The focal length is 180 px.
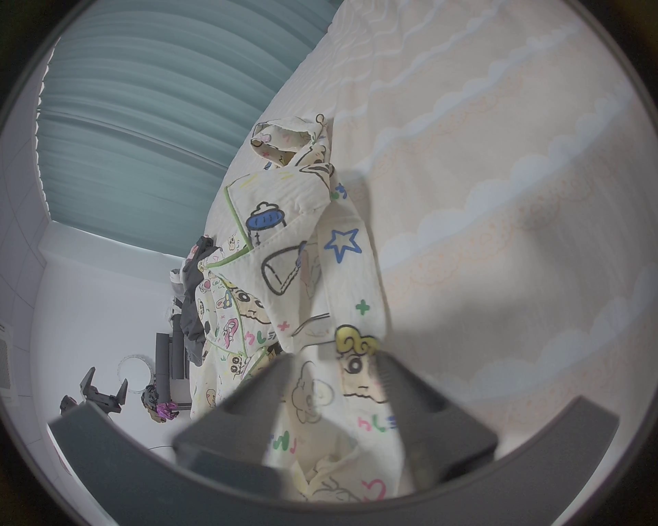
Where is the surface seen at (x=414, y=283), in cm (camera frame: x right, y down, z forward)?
(4.3, 1.0, 8.4)

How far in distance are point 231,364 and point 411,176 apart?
1.015 ft

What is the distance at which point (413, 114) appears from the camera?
9.9cm

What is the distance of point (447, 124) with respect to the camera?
0.080 metres

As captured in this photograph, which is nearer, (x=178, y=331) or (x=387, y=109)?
(x=387, y=109)

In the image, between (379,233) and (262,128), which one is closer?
(379,233)

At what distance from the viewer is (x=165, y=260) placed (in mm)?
1922

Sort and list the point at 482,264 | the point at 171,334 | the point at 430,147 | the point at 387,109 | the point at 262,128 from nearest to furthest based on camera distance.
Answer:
the point at 482,264 → the point at 430,147 → the point at 387,109 → the point at 262,128 → the point at 171,334

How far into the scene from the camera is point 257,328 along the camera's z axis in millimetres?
125

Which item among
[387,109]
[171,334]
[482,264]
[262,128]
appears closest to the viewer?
[482,264]

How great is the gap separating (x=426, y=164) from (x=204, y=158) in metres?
1.764

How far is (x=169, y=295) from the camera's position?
1.909m

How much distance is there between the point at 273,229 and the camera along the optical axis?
0.285 ft

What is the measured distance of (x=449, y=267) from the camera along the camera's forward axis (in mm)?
73

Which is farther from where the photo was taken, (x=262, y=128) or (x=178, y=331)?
(x=178, y=331)

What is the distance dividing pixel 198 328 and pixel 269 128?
53.2 cm

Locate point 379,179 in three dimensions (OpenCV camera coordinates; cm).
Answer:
(3.4, -5.6, 11.0)

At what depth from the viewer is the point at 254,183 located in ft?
0.328

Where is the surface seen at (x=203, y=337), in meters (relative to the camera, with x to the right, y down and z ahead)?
(-0.375, 0.223, 0.440)

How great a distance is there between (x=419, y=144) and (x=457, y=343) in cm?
11.6

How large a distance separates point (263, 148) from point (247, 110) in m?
1.430

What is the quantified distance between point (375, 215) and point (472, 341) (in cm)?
8.7

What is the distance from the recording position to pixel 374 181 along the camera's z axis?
0.113 meters
